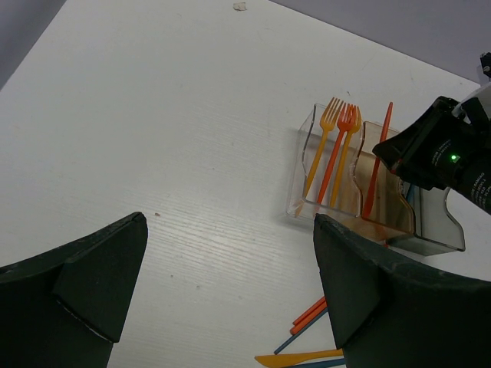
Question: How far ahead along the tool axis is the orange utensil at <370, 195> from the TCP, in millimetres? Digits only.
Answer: 199

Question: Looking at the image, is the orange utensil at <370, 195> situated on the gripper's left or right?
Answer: right

